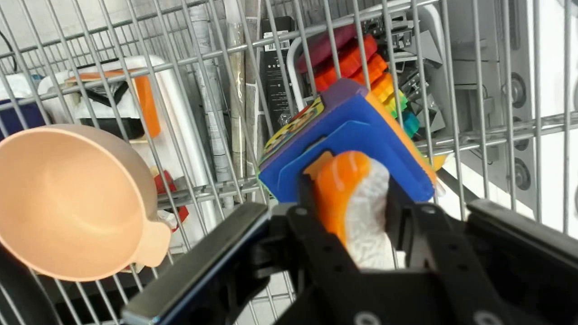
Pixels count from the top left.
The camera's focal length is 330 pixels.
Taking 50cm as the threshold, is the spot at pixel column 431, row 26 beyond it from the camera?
yes

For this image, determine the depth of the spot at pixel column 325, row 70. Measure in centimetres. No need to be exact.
Close to 60cm.

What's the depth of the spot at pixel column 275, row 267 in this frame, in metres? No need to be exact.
It's about 0.12m away.

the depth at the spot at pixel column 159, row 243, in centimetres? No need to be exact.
Maybe 24cm.

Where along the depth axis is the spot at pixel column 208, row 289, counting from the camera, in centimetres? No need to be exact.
It's about 9cm away.

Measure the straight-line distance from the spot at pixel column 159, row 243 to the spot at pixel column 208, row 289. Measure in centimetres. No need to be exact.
Roughly 17cm.

